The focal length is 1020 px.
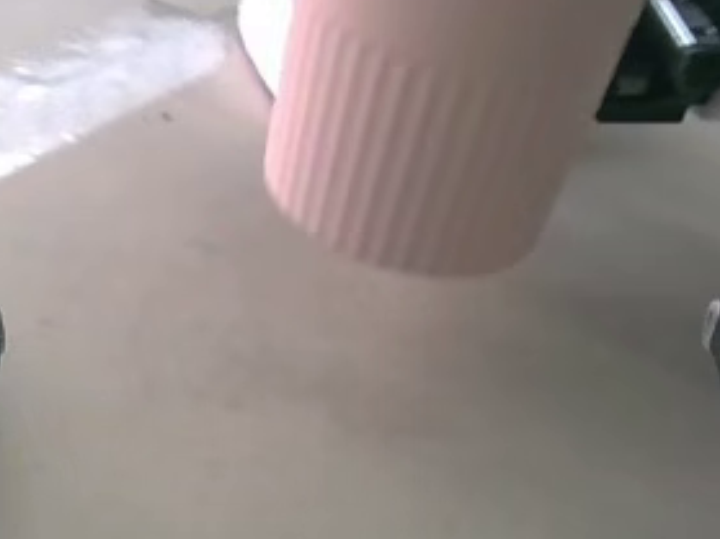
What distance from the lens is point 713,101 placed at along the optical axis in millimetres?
299

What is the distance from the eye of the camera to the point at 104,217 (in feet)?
0.976

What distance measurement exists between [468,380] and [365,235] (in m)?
0.050

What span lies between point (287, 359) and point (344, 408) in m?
0.021

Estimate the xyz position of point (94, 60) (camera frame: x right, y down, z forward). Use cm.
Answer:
(-10.3, -8.1, 38.6)

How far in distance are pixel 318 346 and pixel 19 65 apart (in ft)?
0.605

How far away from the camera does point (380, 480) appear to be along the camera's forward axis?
0.755 ft

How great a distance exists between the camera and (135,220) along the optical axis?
11.85 inches

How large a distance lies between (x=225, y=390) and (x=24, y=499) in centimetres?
5.8

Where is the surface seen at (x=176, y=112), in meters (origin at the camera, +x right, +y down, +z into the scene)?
(-0.066, -0.057, 0.365)

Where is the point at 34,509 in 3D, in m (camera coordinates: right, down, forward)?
(-0.066, 0.049, 0.202)

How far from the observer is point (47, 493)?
0.676ft

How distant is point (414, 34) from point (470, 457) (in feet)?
0.324

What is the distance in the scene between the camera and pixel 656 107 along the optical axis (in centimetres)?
30.1

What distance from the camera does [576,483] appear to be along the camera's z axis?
0.243 meters

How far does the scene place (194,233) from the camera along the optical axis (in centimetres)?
30.1

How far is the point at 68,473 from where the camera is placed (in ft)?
0.695

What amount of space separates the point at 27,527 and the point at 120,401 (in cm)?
4.3
